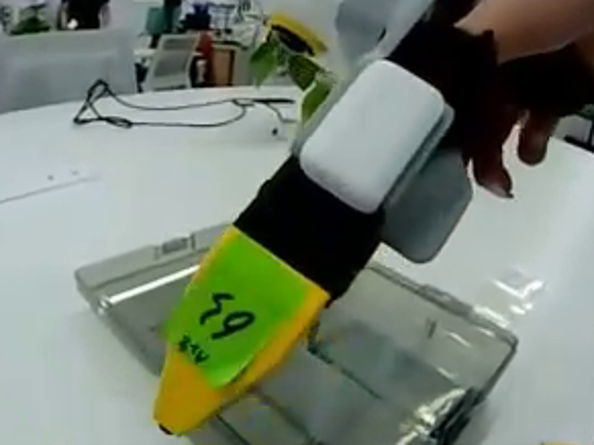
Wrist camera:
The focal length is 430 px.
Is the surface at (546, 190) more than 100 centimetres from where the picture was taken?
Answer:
nope
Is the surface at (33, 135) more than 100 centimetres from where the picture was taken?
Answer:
nope
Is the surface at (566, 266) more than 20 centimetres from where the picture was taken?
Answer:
yep
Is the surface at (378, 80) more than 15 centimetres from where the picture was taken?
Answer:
nope
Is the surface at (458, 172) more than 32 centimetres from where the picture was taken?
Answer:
nope
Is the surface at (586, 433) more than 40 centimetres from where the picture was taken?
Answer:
nope
